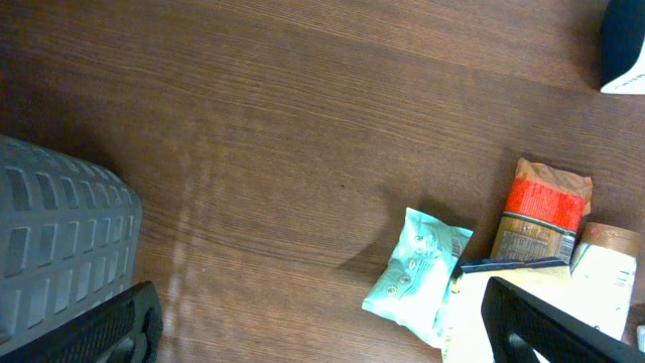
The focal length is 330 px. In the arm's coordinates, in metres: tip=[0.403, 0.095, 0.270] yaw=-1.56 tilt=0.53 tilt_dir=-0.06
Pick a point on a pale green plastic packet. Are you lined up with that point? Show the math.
Pale green plastic packet: at (406, 296)
Where the gripper would land: (312, 229)
Gap right in the picture ~ 0.096 m
Gap up in the picture ~ -0.064 m
Picture right, in the arm's axes = (cos(yaw), sin(yaw)) = (cos(-1.56), sin(-1.56)) = (0.011, -1.000)
Picture up, in the arm's axes = (-sin(yaw), cos(yaw)) = (1.000, 0.011)
Move = gap right * picture right + gap up * picture up = 0.096 * (0.011, -1.000) + (-0.064) * (1.000, 0.011) = (-0.063, -0.097) m
Goal = tip + move = (0.403, 0.095) + (-0.063, -0.097) = (0.340, -0.002) m
Length of the move = sqrt((-0.063)**2 + (-0.097)**2) = 0.116 m
Lined up (within 0.02 m)? 0.116 >= 0.02, so no
